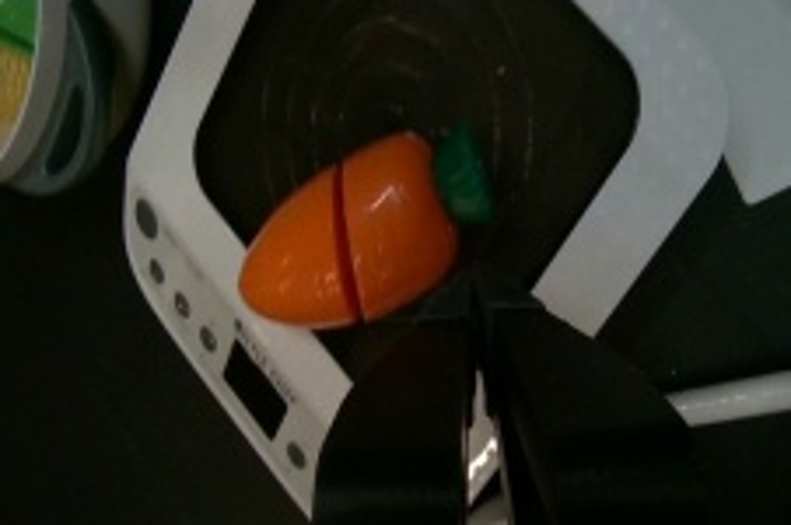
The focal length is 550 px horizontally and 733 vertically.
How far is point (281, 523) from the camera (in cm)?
23.8
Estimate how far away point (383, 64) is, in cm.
17.6
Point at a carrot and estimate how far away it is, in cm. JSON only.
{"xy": [358, 239], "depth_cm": 16.3}
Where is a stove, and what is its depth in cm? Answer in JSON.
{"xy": [246, 22], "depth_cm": 18.6}
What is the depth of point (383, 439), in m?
0.077
